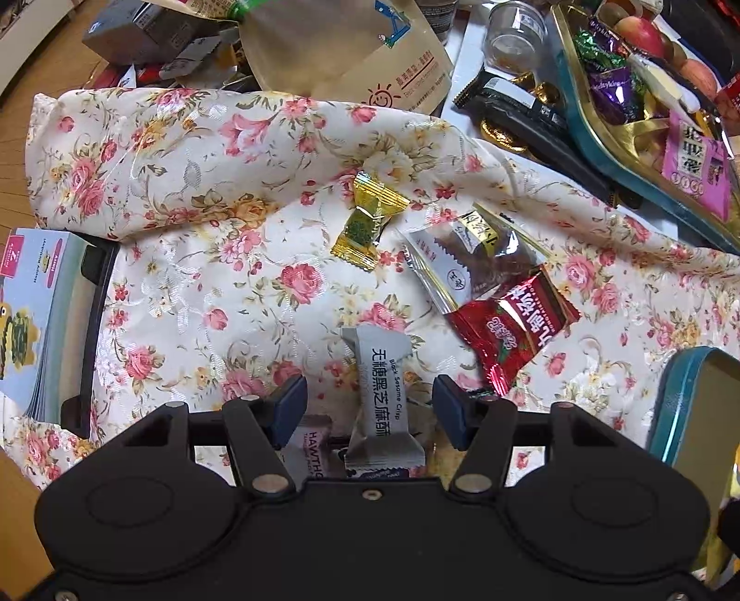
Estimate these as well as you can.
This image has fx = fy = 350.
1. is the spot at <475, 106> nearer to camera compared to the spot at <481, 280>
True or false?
false
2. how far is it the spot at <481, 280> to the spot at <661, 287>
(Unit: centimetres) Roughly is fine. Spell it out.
nineteen centimetres
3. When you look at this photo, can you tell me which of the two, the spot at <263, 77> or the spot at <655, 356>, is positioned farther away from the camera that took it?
the spot at <655, 356>
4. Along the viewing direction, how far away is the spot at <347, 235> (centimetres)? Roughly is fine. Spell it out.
twenty centimetres
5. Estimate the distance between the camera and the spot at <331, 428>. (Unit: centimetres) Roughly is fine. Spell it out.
eighteen centimetres
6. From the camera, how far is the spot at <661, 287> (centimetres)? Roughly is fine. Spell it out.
twenty-two centimetres
